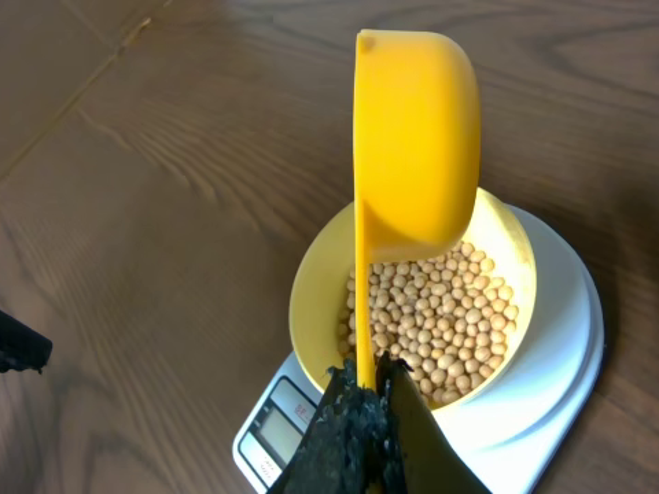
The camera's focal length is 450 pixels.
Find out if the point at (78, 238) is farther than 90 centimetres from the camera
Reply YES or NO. NO.
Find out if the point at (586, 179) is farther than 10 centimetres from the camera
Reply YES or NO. YES.
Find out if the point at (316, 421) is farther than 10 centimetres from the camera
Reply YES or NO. NO.
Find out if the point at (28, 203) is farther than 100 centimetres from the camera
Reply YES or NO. NO.
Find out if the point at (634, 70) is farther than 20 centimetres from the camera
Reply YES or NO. YES.
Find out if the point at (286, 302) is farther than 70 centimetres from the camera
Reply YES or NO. NO.
